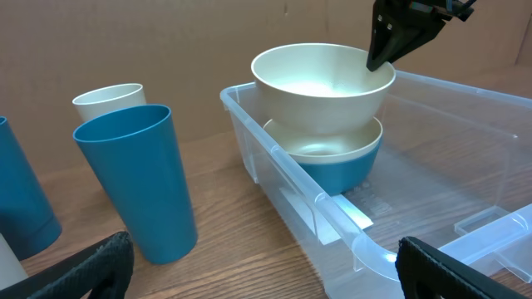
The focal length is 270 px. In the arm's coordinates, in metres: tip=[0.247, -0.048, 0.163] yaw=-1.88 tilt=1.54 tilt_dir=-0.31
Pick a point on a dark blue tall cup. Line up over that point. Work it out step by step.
Dark blue tall cup: at (126, 141)
Where the gripper would land: below the image
Error right in the image ≈ -0.121 m
Error up in the image ≈ 0.138 m
Image right, in the arm's axes = (cos(yaw), sin(yaw)) = (cos(-1.88), sin(-1.88)) = (-0.304, -0.953)
Image up, in the arm's axes = (-sin(yaw), cos(yaw)) = (0.953, -0.304)
Move = error right × image right + error up × image up = -0.121 × (-0.304, -0.953) + 0.138 × (0.953, -0.304) = (0.168, 0.073) m
Target = tip + move = (0.247, -0.048) + (0.168, 0.073) = (0.415, 0.025) m
Length of the move = √(0.168² + 0.073²) = 0.183 m
Lined up to begin with (within 0.02 m)? 0.183 ≥ 0.02, so no
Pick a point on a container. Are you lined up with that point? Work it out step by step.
Container: at (444, 193)
Where the gripper would land: below the image
Error right in the image ≈ 0.224 m
Error up in the image ≈ 0.222 m
Image right, in the arm's axes = (cos(yaw), sin(yaw)) = (cos(-1.88), sin(-1.88)) = (-0.304, -0.953)
Image up, in the arm's axes = (-sin(yaw), cos(yaw)) = (0.953, -0.304)
Move = error right × image right + error up × image up = 0.224 × (-0.304, -0.953) + 0.222 × (0.953, -0.304) = (0.143, -0.281) m
Target = tip + move = (0.247, -0.048) + (0.143, -0.281) = (0.390, -0.329) m
Length of the move = √(0.143² + (-0.281)²) = 0.315 m
Lined up (within 0.02 m)? 0.315 ≥ 0.02, so no
